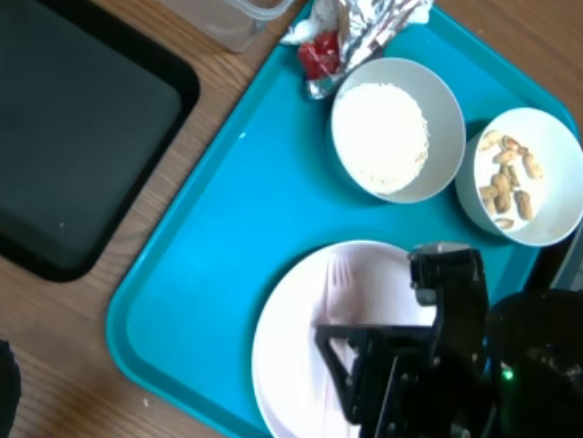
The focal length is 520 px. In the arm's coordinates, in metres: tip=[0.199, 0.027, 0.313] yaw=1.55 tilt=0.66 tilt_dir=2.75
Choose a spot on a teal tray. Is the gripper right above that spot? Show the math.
Teal tray: at (269, 204)
Going straight down, the gripper lands at: (151, 286)
Offset right in the picture ≈ 0.094 m
Offset up in the picture ≈ 0.068 m
Picture right, in the arm's axes = (cos(yaw), sin(yaw)) = (cos(1.55), sin(1.55)) = (0.021, 1.000)
Picture up, in the arm's axes = (-sin(yaw), cos(yaw)) = (-1.000, 0.021)
Move = offset right × picture right + offset up × picture up = 0.094 × (0.021, 1.000) + 0.068 × (-1.000, 0.021) = (-0.066, 0.095) m
Target = tip + move = (0.199, 0.027) + (-0.066, 0.095) = (0.133, 0.122) m
Distance to move = √((-0.066)² + 0.095²) = 0.116 m
Lined up (within 0.02 m)? 0.116 ≥ 0.02, so no
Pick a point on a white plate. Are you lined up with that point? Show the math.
White plate: at (287, 366)
Going straight down, the gripper lands at: (151, 286)
Offset right in the picture ≈ 0.108 m
Offset up in the picture ≈ -0.062 m
Picture right, in the arm's axes = (cos(yaw), sin(yaw)) = (cos(1.55), sin(1.55)) = (0.021, 1.000)
Picture up, in the arm's axes = (-sin(yaw), cos(yaw)) = (-1.000, 0.021)
Move = offset right × picture right + offset up × picture up = 0.108 × (0.021, 1.000) + (-0.062) × (-1.000, 0.021) = (0.064, 0.107) m
Target = tip + move = (0.199, 0.027) + (0.064, 0.107) = (0.263, 0.134) m
Distance to move = √(0.064² + 0.107²) = 0.125 m
Lined up (within 0.02 m)? 0.125 ≥ 0.02, so no
